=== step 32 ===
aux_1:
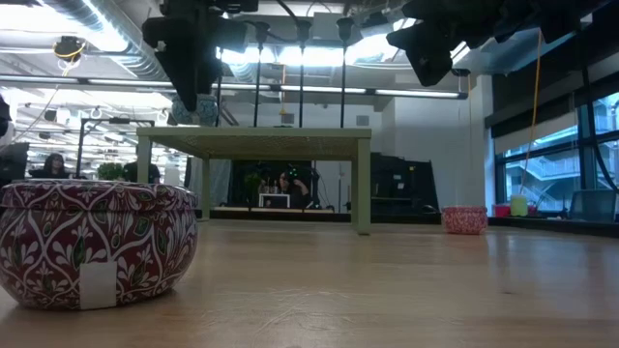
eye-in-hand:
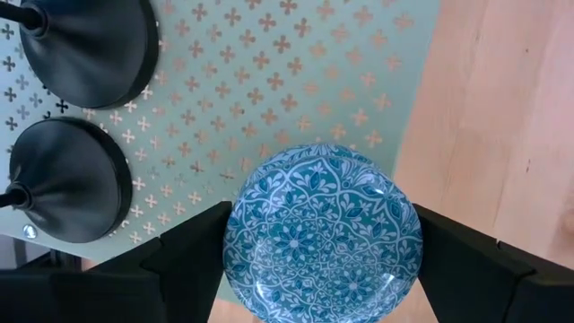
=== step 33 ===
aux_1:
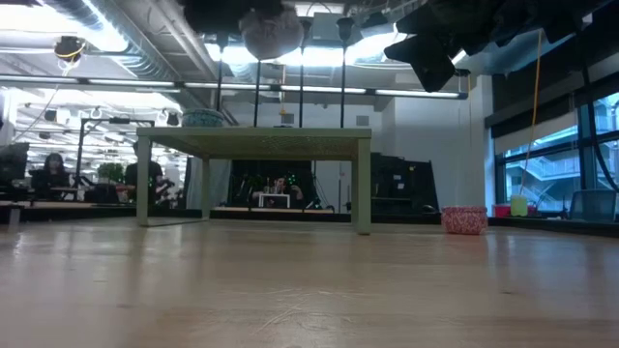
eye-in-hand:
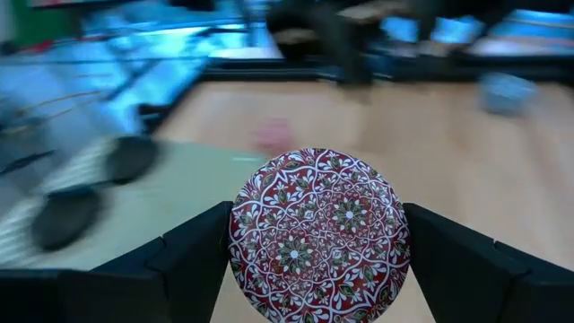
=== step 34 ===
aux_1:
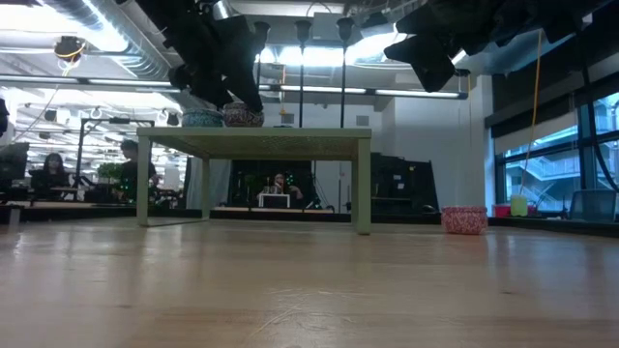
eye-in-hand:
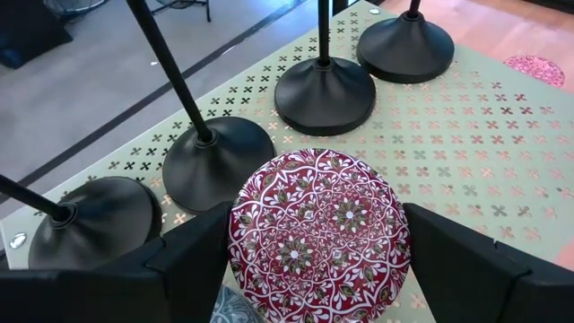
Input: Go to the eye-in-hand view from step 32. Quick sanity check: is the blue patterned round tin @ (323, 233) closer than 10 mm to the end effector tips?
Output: no
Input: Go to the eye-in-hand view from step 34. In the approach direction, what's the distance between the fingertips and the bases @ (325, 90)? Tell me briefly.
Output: Close to 89 mm.
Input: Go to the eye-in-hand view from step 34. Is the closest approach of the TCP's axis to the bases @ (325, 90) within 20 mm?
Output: no
